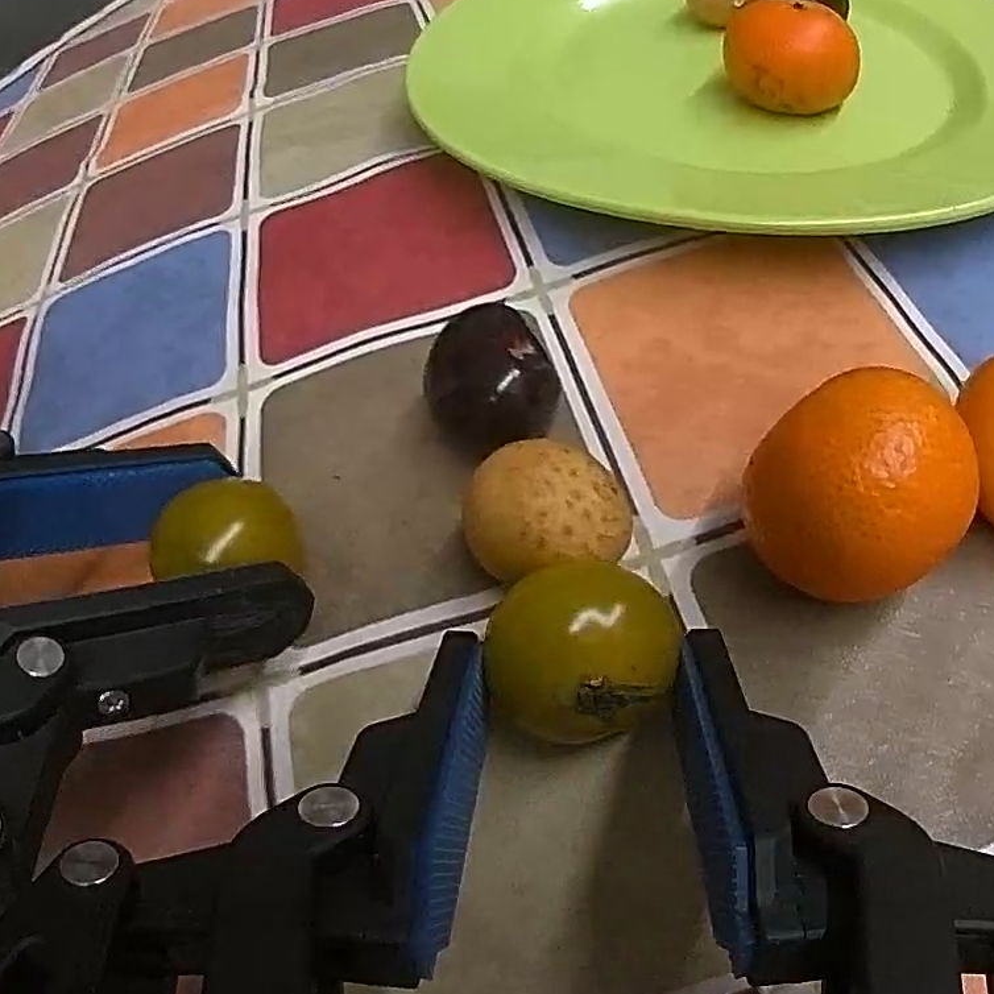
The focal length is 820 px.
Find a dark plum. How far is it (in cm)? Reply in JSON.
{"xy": [493, 376], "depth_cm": 15.0}
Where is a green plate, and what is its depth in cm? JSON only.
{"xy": [634, 120], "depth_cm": 22.7}
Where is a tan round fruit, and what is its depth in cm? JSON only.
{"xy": [546, 509], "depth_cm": 12.7}
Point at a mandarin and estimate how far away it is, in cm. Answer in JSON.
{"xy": [790, 54], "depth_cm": 20.3}
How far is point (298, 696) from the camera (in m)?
0.133
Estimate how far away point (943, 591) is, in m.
0.133
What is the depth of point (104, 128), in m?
0.295
